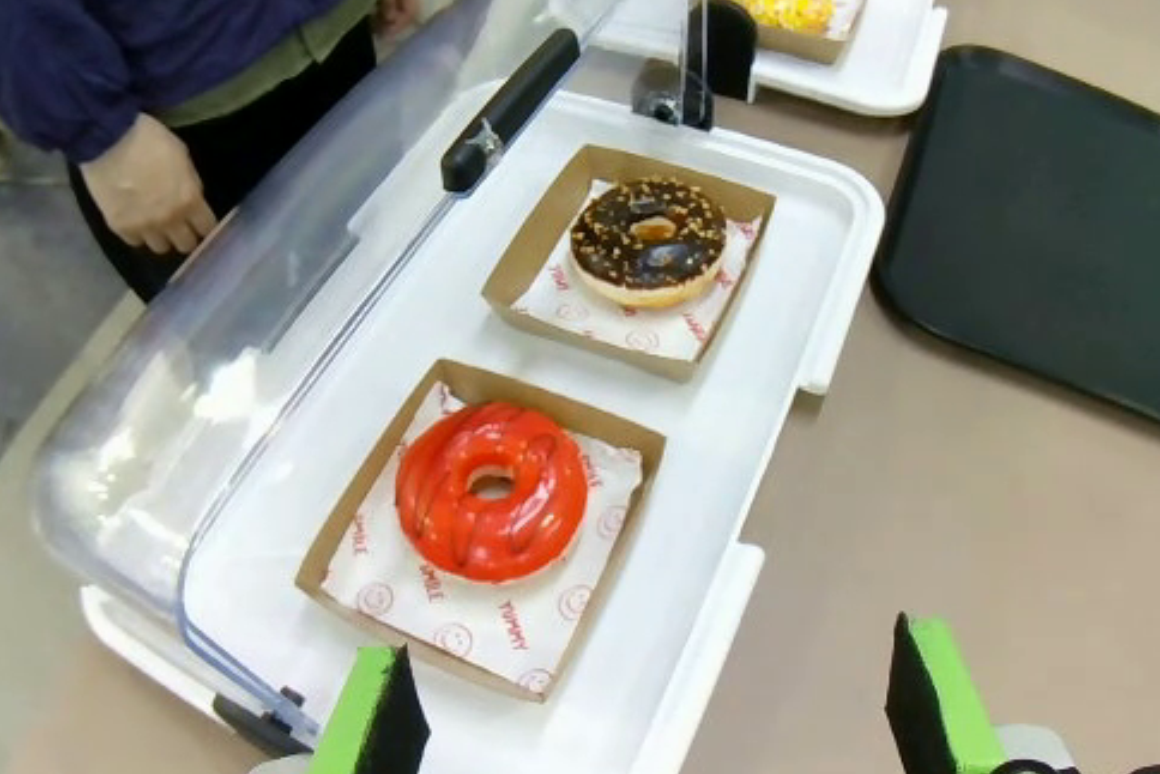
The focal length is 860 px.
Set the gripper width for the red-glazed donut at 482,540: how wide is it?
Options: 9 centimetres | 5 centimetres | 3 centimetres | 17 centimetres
9 centimetres

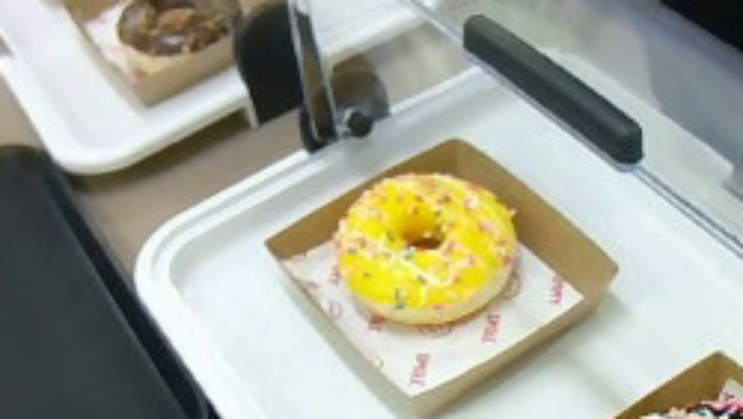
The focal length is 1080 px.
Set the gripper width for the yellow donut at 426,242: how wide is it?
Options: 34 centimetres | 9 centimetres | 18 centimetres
9 centimetres

